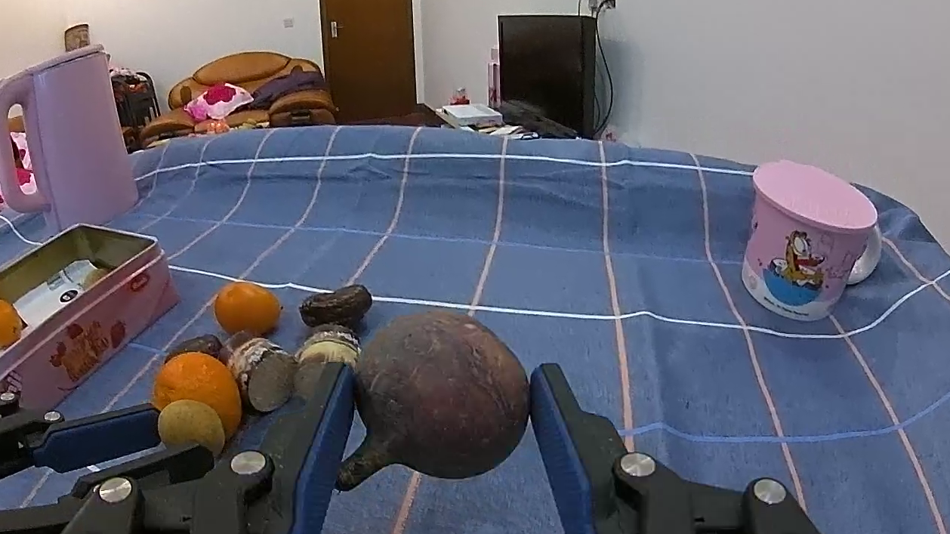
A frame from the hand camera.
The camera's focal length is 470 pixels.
If a plate must go to the left of both the round dark brown fruit near column 443, row 393 and the pink cartoon mug near column 817, row 239 in the image, which one must it go beside, the round dark brown fruit near column 443, row 393 or the pink cartoon mug near column 817, row 239? Answer: The round dark brown fruit
To have a horizontal scan of the image reach the pink cartoon mug near column 817, row 239 only after the round dark brown fruit near column 443, row 393, should it begin at the right or left edge? Answer: Left
